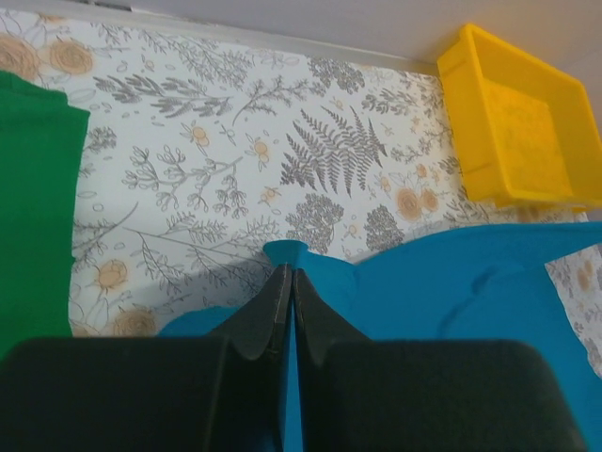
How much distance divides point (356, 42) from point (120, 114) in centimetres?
31.3

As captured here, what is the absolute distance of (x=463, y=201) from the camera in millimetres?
490

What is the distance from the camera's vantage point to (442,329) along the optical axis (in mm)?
407

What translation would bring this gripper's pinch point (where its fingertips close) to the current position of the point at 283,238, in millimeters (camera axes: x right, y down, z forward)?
(-8, -10, 179)

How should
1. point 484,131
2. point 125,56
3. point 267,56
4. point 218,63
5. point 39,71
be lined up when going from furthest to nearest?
point 484,131 > point 267,56 > point 218,63 > point 125,56 > point 39,71

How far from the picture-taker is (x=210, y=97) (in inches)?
12.72

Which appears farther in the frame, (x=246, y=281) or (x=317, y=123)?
(x=317, y=123)

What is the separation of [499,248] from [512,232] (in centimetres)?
2.6

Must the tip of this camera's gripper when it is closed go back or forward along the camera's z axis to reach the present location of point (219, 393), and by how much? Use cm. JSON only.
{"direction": "back", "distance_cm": 11.7}

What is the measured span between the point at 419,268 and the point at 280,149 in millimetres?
200

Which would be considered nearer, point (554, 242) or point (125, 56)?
point (125, 56)

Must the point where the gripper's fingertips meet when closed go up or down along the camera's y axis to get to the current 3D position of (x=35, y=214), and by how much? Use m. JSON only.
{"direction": "up", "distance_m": 0.027}

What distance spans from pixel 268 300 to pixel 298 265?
217 millimetres

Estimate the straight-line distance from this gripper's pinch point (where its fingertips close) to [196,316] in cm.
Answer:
14.7

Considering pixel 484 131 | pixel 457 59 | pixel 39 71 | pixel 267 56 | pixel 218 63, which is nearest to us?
pixel 39 71

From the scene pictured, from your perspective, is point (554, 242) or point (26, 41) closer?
point (26, 41)

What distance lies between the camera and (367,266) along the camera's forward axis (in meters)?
0.368

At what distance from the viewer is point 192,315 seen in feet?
0.881

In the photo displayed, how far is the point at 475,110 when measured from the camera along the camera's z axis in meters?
0.474

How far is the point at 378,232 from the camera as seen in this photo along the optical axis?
0.393 meters

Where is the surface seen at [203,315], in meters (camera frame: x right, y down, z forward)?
(-0.066, 0.064, 0.272)

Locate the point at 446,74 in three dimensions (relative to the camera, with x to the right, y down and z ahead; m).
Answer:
(0.216, -0.218, 0.518)

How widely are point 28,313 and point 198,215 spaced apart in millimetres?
128

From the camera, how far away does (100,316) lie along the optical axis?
239 millimetres

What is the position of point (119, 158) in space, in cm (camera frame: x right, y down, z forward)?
(-12.8, -5.2, 27.0)

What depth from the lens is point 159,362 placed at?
0.105ft

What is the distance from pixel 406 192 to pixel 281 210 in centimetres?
17.6
